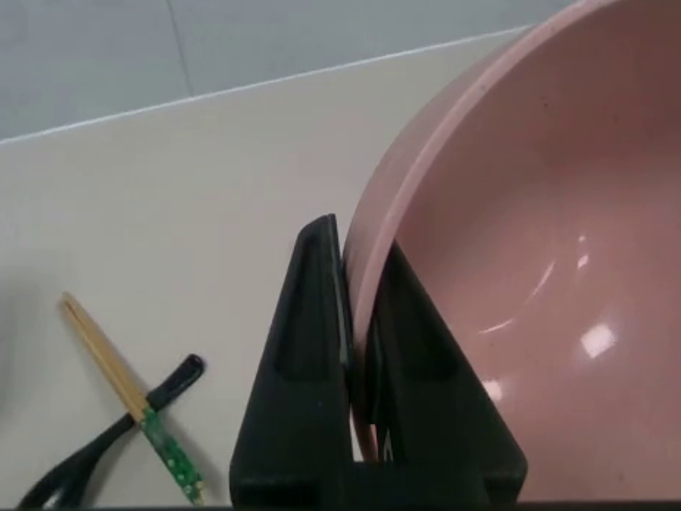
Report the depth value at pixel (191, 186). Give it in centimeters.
48.1

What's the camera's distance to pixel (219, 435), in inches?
12.7

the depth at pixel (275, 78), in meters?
0.612

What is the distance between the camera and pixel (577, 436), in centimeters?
14.4

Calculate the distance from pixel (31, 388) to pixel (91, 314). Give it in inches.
2.7

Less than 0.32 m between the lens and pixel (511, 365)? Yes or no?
yes

